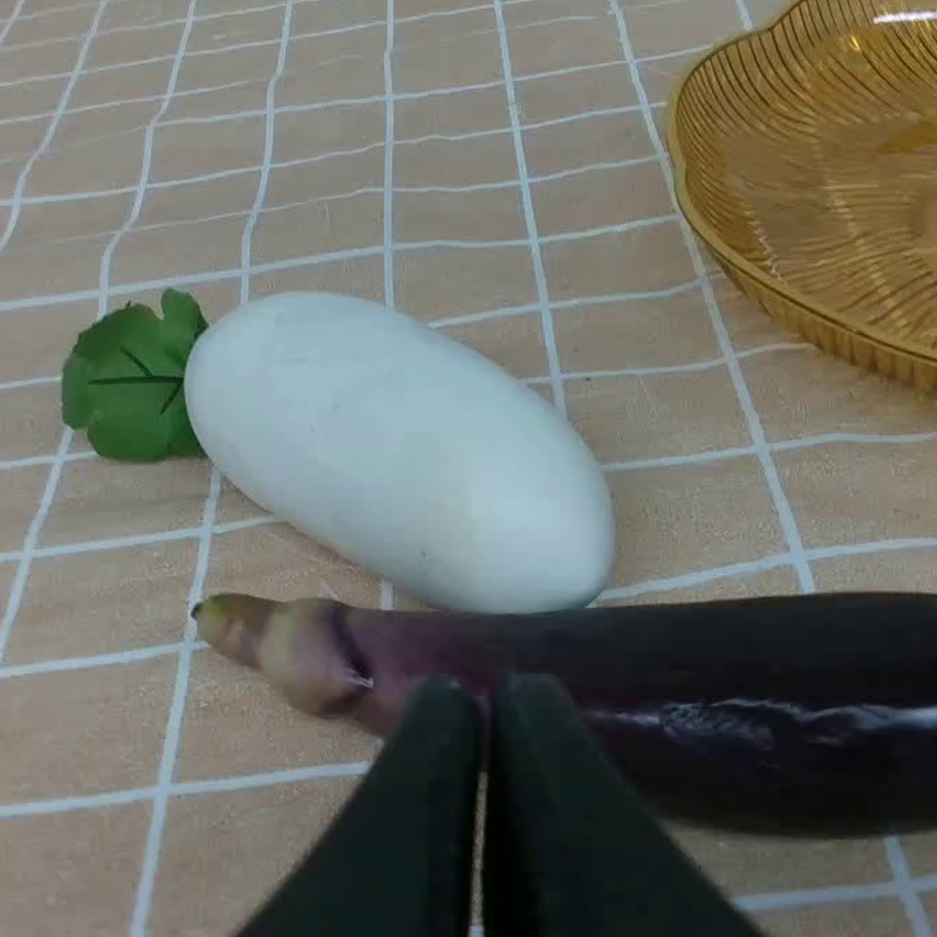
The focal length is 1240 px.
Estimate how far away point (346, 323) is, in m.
0.293
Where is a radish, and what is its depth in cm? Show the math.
Pixel: (356, 417)
Opposite edges: (309, 535), (407, 318)
Size in pixels = √((407 - 309)² + (535 - 318)²) = 238 px
Physical size ≈ 5.7 cm
Depth = focal length · physical size / size in pixels = 1240 · 5.7 / 238 = 29.7 cm
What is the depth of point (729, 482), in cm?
31.1
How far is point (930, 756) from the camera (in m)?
0.198
